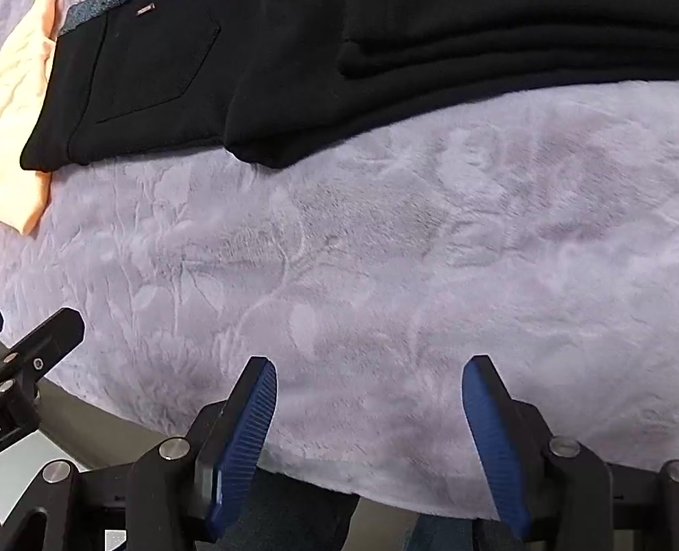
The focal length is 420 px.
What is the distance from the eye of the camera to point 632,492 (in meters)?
0.061

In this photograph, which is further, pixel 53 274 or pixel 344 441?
pixel 53 274

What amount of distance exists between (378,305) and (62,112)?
342 mm

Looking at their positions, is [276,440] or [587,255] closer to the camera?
[587,255]

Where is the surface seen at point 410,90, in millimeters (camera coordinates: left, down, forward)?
(-33, -89, 187)

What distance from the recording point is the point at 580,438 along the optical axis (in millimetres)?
158

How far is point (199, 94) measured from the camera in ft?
0.785

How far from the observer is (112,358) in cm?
28.5

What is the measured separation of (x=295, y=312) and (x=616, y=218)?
166mm

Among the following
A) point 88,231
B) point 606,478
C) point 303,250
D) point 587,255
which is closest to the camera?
point 606,478

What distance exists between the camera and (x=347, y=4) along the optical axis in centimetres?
18.8

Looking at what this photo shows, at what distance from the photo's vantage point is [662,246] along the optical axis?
0.477 feet

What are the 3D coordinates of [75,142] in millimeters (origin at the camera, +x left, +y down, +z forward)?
(230, -111, 300)

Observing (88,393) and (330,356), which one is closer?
(330,356)

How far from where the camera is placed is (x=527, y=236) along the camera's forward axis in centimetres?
17.5

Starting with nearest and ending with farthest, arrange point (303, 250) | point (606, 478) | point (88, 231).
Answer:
point (606, 478)
point (303, 250)
point (88, 231)

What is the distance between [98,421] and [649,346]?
1.705 m

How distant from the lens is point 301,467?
0.228 m

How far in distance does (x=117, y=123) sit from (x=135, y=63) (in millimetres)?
51

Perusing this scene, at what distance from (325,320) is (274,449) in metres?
0.088

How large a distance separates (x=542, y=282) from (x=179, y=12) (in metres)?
0.305

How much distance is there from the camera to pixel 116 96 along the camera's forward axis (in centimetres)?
28.1

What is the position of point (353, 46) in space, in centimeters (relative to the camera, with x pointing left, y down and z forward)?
(-0.6, -11.2, 18.7)
